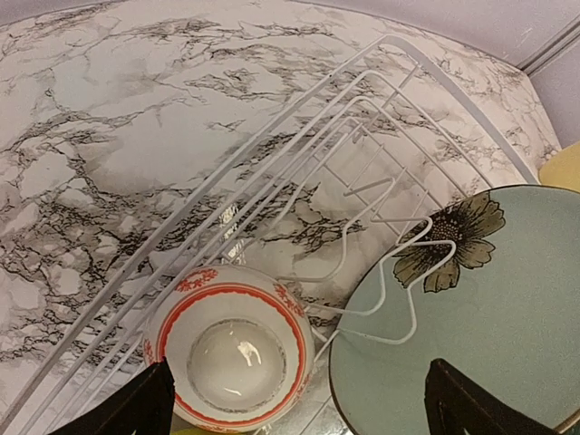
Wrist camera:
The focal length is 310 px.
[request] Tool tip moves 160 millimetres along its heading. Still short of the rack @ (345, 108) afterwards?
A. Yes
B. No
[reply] A.
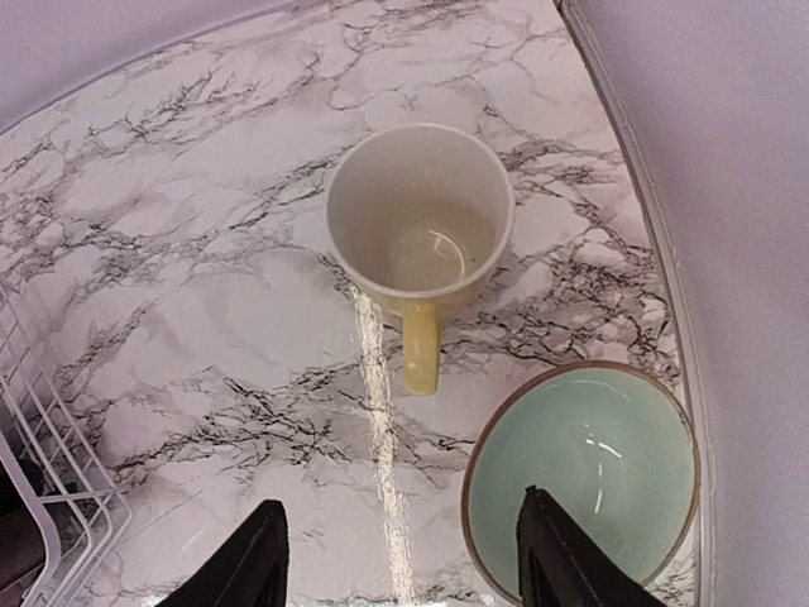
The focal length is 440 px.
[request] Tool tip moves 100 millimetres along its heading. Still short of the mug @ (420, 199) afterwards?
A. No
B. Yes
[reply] B.
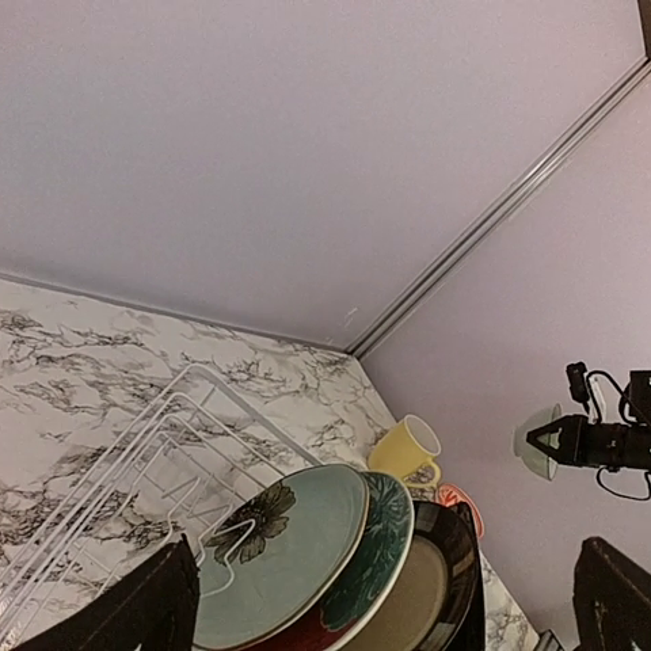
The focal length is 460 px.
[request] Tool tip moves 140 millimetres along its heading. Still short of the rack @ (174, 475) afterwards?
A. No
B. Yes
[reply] B.
